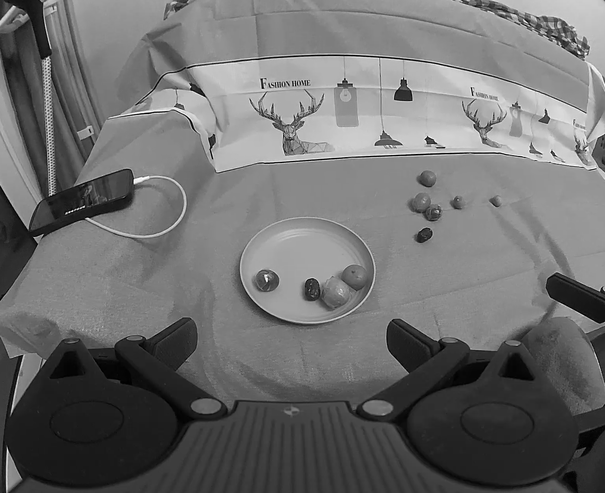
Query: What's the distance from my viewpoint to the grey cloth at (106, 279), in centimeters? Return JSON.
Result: {"estimate_cm": 25.4}
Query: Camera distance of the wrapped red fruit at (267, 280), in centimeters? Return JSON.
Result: {"estimate_cm": 40.3}
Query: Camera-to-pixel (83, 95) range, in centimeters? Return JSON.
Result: {"estimate_cm": 67.8}
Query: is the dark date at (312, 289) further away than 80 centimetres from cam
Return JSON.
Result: {"estimate": false}
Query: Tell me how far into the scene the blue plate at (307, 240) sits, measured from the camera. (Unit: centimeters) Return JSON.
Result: {"estimate_cm": 48.1}
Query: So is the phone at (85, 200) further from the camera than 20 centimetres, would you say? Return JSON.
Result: {"estimate": true}
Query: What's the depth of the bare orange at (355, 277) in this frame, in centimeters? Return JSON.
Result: {"estimate_cm": 40.5}
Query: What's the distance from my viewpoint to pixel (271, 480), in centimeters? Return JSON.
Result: {"estimate_cm": 3.8}
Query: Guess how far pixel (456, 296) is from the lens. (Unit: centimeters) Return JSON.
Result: {"estimate_cm": 41.1}
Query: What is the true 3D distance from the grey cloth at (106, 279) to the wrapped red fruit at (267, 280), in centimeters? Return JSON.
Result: {"estimate_cm": 21.6}
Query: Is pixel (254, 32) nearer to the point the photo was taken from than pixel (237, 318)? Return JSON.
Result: {"estimate": false}
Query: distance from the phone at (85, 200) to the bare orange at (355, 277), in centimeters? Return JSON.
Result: {"estimate_cm": 38.4}
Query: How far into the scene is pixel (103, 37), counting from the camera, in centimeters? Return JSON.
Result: {"estimate_cm": 61.0}
